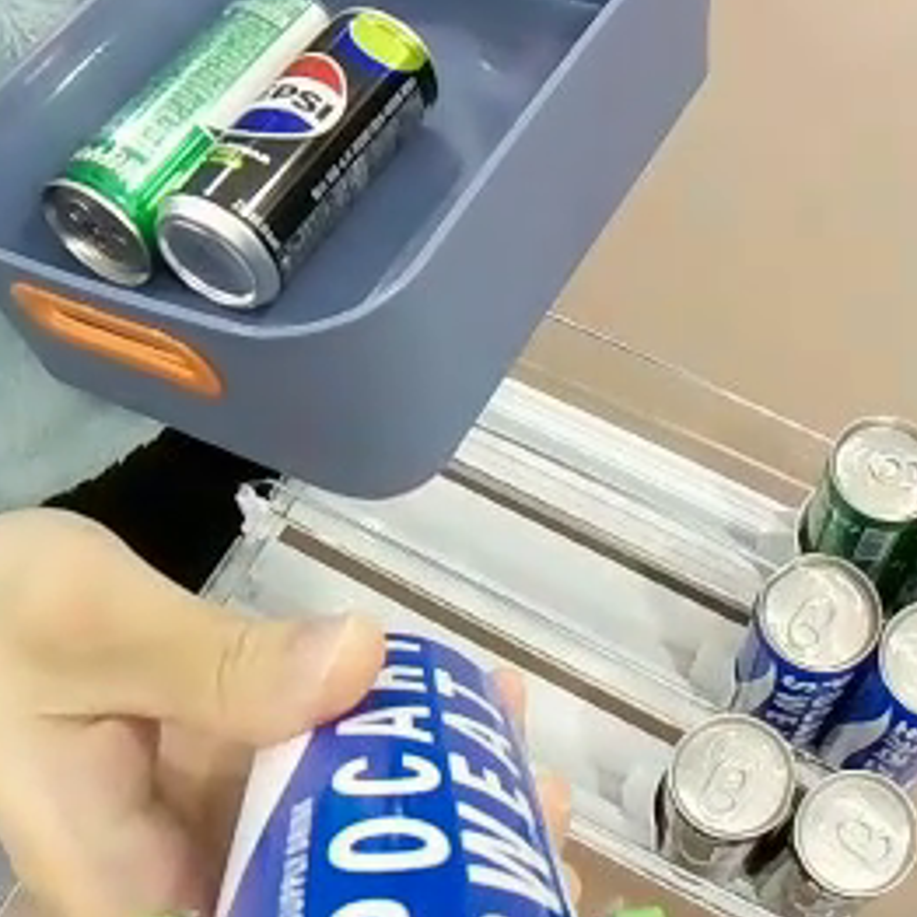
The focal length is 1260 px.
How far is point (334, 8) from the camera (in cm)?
51.3
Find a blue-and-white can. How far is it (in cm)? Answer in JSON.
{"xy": [810, 635], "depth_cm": 49.2}
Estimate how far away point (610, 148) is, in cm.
41.7
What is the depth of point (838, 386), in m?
0.695
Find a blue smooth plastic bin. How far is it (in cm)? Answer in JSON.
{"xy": [414, 348], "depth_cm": 34.8}
